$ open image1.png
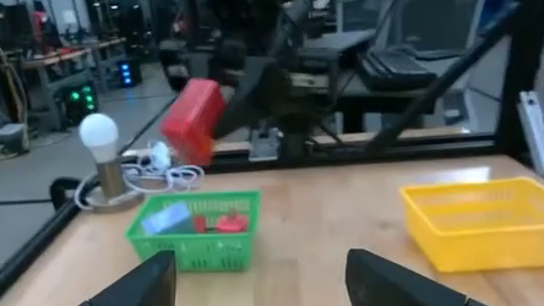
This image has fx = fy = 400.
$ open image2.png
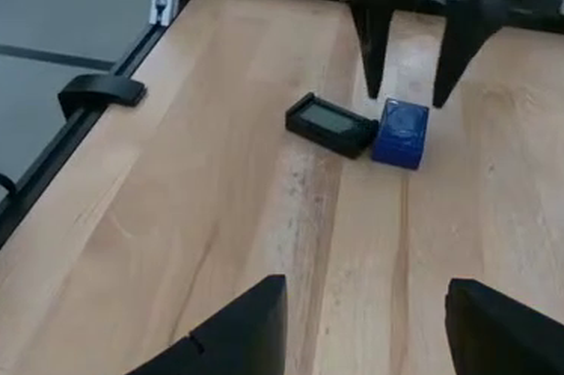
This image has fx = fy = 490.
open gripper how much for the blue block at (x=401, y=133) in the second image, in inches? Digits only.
1.3
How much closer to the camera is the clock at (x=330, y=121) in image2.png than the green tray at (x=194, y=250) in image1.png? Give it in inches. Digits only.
3.5
